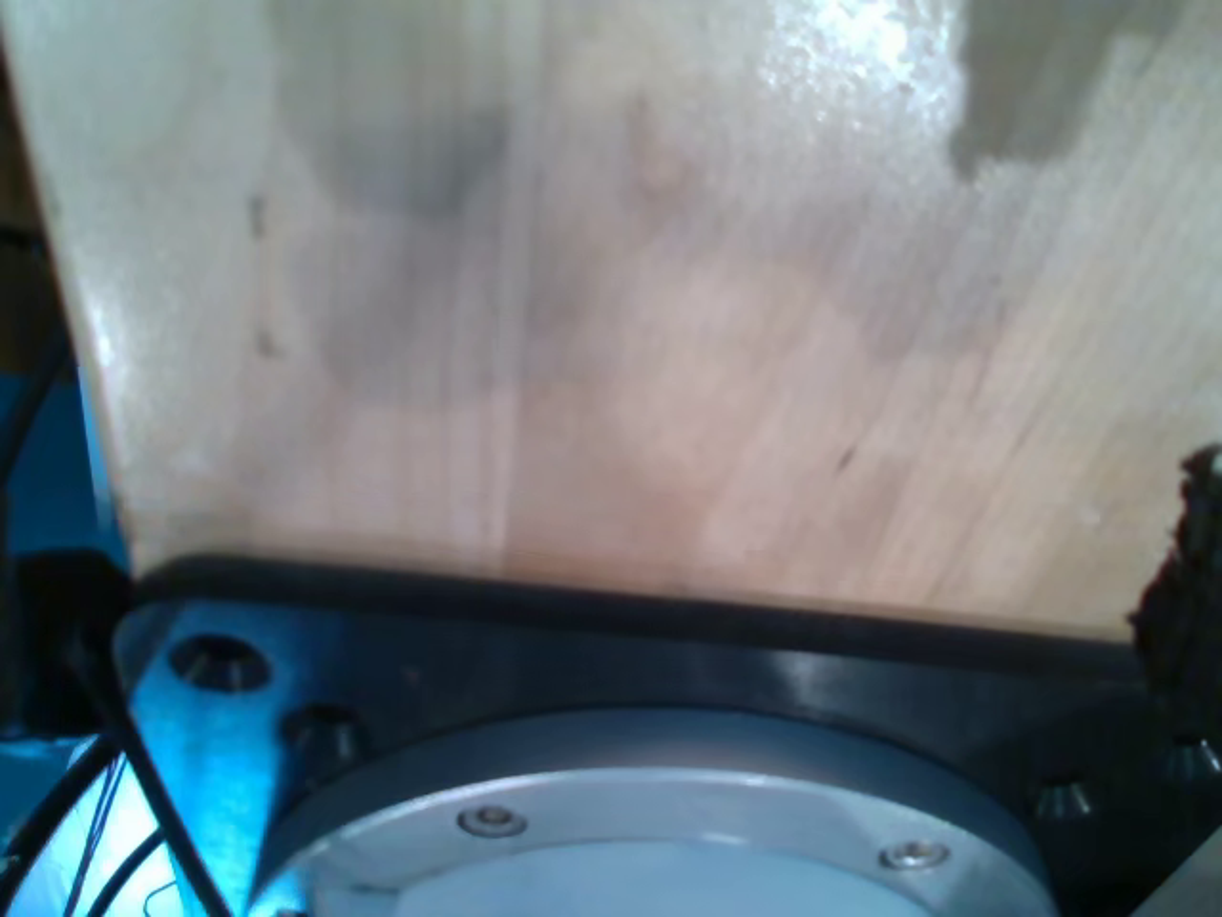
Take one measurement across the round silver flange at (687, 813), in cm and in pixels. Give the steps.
Real size: about 9.2 cm
Opposite edges: (291, 813), (1007, 813)
Size in pixels = 1007 - 291 = 716 px
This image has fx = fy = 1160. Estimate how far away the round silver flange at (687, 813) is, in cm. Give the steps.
Depth = focal length * real size / size in pixels = 1160 * 9.2 / 716 = 14.9 cm
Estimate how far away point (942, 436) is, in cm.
12.0
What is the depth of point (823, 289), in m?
0.11
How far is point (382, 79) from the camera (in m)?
0.09
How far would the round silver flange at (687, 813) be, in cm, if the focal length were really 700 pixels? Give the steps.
Depth = focal length * real size / size in pixels = 700 * 9.2 / 716 = 9.0 cm
